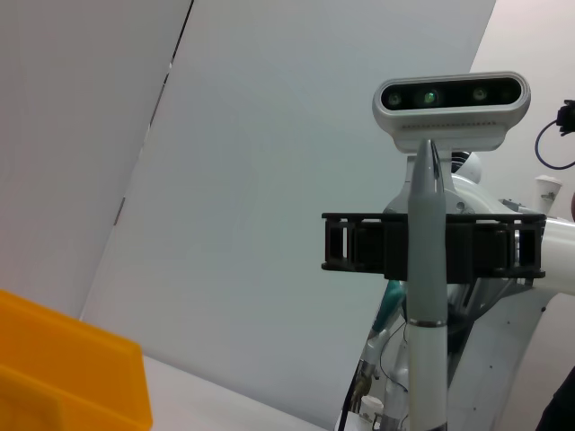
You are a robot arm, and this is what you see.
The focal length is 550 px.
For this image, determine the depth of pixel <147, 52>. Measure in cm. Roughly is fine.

71 cm

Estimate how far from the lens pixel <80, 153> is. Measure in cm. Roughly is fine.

64 cm

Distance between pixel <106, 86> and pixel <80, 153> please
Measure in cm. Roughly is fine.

8 cm

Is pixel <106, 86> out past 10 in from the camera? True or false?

True

